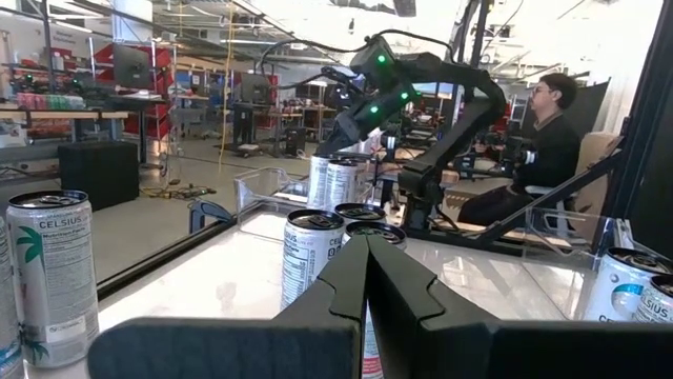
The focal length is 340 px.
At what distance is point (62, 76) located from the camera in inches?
135.66

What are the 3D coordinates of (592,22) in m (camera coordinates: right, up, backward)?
(2.825, 1.884, -3.750)

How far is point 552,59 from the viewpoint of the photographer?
13.433 ft

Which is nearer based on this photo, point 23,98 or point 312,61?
point 23,98

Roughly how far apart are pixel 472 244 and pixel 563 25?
446.4 cm

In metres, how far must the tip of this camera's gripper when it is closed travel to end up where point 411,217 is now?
0.659

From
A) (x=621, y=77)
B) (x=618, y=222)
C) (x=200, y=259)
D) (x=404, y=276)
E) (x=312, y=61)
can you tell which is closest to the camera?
(x=404, y=276)

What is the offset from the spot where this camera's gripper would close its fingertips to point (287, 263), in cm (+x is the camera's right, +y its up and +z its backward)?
(-5.9, -4.9, -21.6)

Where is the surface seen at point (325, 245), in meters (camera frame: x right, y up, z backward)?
(-0.012, -0.048, -0.309)

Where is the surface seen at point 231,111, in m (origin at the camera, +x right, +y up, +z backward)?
(-1.551, 1.178, -4.944)

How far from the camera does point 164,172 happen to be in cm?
437.6

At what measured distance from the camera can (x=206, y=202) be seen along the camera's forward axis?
2.321ft

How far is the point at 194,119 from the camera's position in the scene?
4878 mm

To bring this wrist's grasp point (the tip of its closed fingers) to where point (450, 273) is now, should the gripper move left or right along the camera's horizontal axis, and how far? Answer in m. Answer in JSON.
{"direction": "right", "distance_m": 0.189}

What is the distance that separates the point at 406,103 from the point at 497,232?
13.59 inches

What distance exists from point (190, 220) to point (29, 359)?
0.419 meters

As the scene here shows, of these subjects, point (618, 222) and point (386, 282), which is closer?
point (386, 282)

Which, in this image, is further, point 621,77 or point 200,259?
point 621,77

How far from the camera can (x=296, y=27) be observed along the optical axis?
4.589 m

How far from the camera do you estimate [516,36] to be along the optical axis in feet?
13.610

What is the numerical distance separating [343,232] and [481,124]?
570 mm

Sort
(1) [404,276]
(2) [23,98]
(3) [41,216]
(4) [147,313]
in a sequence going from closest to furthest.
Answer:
(1) [404,276] → (3) [41,216] → (4) [147,313] → (2) [23,98]

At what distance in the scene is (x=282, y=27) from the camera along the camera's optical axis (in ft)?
15.056

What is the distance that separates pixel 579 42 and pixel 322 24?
3096mm

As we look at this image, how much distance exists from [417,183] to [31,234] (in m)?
0.604

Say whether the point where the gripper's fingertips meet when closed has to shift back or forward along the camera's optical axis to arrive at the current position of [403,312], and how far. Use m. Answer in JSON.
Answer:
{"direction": "back", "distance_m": 0.042}

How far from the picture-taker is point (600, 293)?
30.8 centimetres
